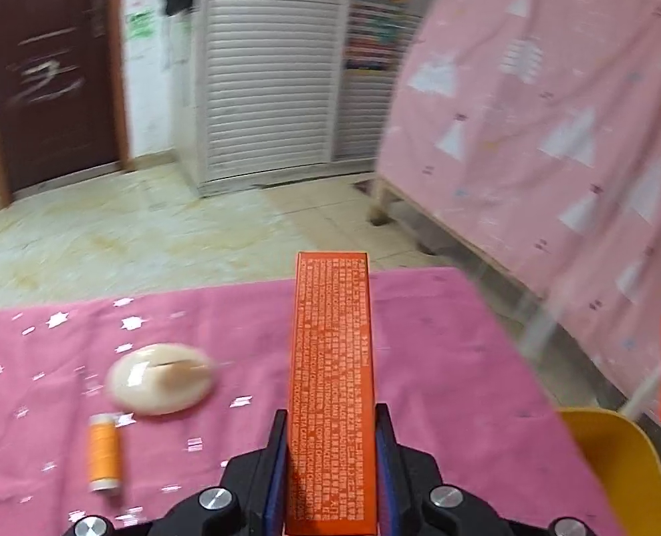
I'd like the distance from the camera to the cream round brush at pixel x=162, y=381. Use cm. Round it. Answer: The camera is separated from the cream round brush at pixel x=162, y=381 by 26cm.
Tell me the distance between the spot at x=35, y=221 and the cream round brush at pixel x=162, y=381. Use cm. Round it. Answer: The Euclidean distance from the spot at x=35, y=221 to the cream round brush at pixel x=162, y=381 measures 217cm.
I'd like the distance from the camera to the long orange box at pixel x=331, y=386. Use cm. Round it. Answer: The long orange box at pixel x=331, y=386 is at a depth of 11cm.
How far is the spot at x=35, y=221 beyond the spot at x=469, y=204 as seen from the camera? Use cm. Round it. Answer: The additional distance from the camera to the spot at x=35, y=221, beyond the spot at x=469, y=204, is 33cm.
The spot at x=447, y=77 further away than the bin at pixel x=622, y=466? Answer: Yes.
Next: the spot at x=529, y=143 or the spot at x=69, y=403, which is closer to the camera? Answer: Depth-wise, of the spot at x=529, y=143 and the spot at x=69, y=403, the nearer is the spot at x=69, y=403.
Which lies at a shorter distance from the camera: the spot at x=138, y=27 or the spot at x=653, y=526? Answer: Of the spot at x=138, y=27 and the spot at x=653, y=526, the shallower in depth is the spot at x=653, y=526.
